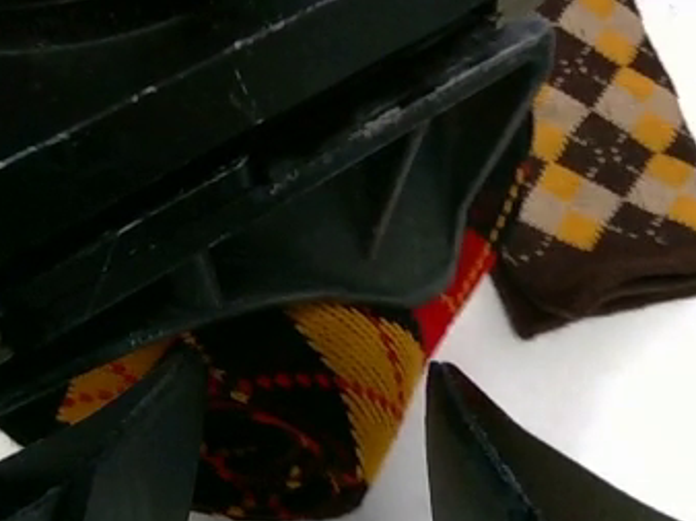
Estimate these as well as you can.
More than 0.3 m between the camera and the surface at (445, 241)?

no

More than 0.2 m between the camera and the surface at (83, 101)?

no

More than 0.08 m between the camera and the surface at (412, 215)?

yes

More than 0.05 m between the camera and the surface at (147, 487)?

yes

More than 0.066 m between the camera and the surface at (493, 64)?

yes

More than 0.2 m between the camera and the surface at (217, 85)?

no

